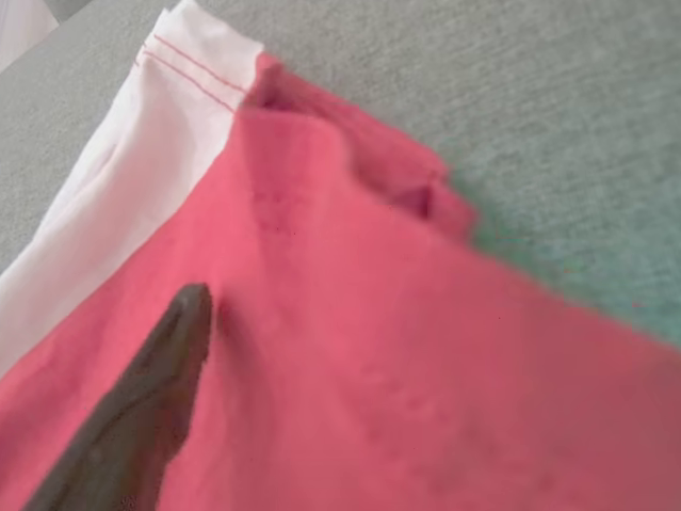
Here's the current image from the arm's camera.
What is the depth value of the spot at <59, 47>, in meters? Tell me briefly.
About 0.189 metres.
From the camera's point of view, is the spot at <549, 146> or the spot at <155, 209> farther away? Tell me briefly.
The spot at <155, 209> is deeper.
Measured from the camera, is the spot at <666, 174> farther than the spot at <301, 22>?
no
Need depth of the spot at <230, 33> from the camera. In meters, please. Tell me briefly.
0.133 metres.
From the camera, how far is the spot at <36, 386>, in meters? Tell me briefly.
The camera is 0.124 metres from the spot at <36, 386>.
